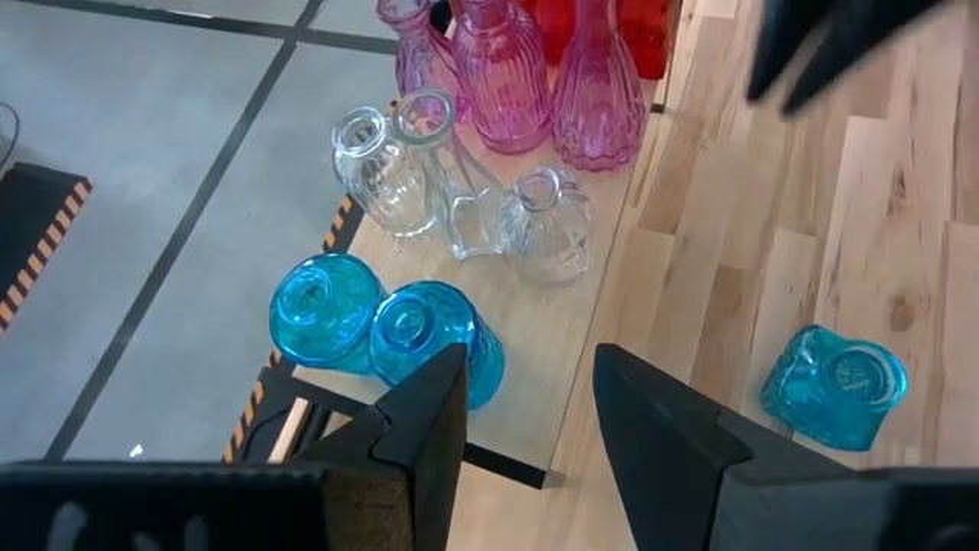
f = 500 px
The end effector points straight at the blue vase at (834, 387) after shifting 213 mm right and 121 mm down.
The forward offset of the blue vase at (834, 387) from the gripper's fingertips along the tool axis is 182 mm.
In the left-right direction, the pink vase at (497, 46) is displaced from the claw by 8 mm left.
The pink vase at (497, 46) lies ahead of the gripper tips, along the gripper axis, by 248 mm.
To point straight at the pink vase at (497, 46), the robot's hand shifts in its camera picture up.
